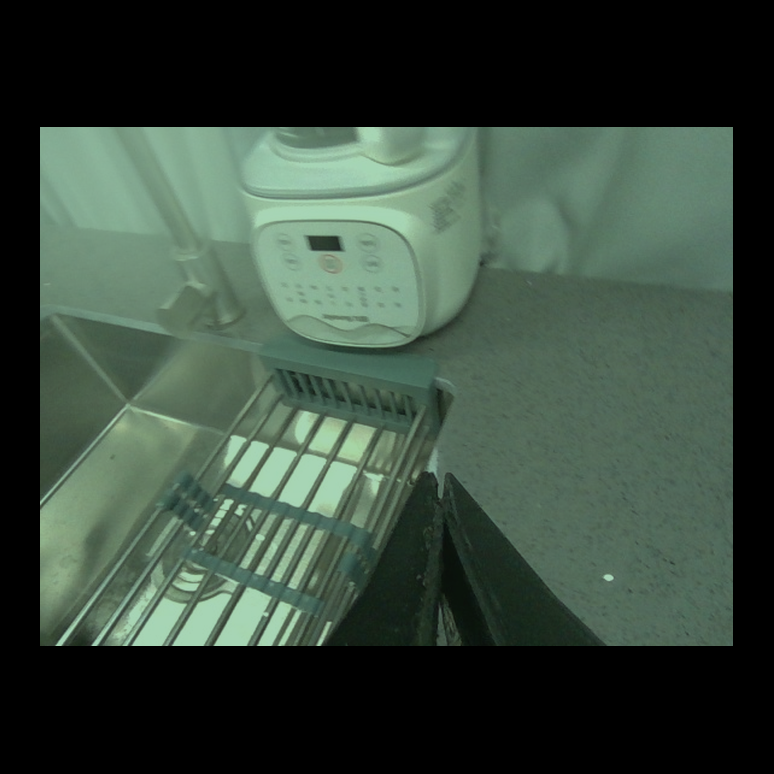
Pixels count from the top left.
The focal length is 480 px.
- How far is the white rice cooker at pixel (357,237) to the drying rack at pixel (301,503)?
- 25.4 centimeters.
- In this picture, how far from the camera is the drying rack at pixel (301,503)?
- 46.7 centimeters.
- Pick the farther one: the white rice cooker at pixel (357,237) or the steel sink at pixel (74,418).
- The steel sink.
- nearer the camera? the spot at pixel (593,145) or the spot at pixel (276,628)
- The spot at pixel (276,628).
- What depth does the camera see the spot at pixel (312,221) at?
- 37.3 centimeters.
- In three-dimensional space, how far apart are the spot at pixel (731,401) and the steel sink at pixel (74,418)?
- 79.4 centimeters.
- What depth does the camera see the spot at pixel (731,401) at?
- 37.7 centimeters.
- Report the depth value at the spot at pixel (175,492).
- 42.0 centimeters.
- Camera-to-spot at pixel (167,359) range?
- 63.0 centimeters.
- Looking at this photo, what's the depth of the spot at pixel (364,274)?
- 39.7 centimeters.
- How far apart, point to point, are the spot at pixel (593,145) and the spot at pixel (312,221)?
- 28.5 centimeters.
